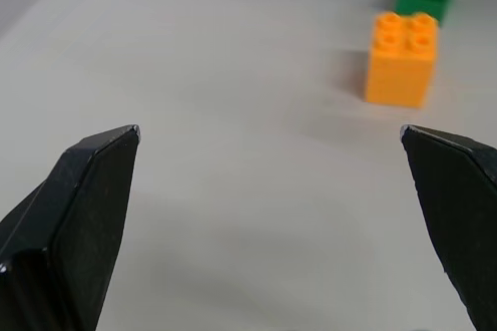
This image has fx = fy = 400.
Check the length of the orange-yellow cube at 401,58. Measure in cm. Number only.
4.6
gripper aperture needed for the orange-yellow cube at 401,58 (cm)? Number only.
3.0
Compute the depth of the orange-yellow cube at 401,58 in camera coordinates. Measure in cm. Number only.
18.9
